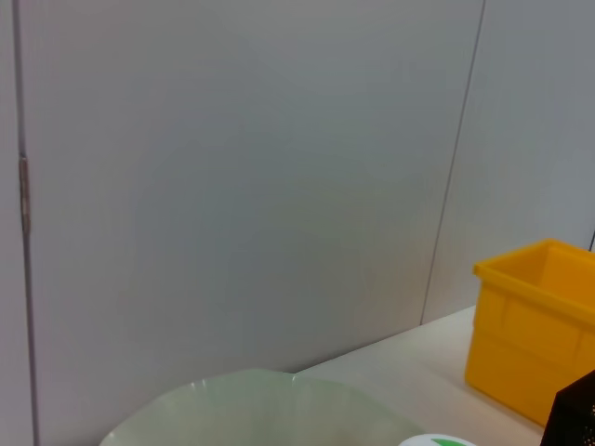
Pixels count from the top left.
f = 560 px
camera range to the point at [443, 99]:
52.9 centimeters
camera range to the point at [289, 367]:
51.1 centimeters
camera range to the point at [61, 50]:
31.4 centimeters
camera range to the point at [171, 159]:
37.6 centimeters
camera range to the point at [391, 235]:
54.4 centimeters
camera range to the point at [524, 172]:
67.1 centimeters
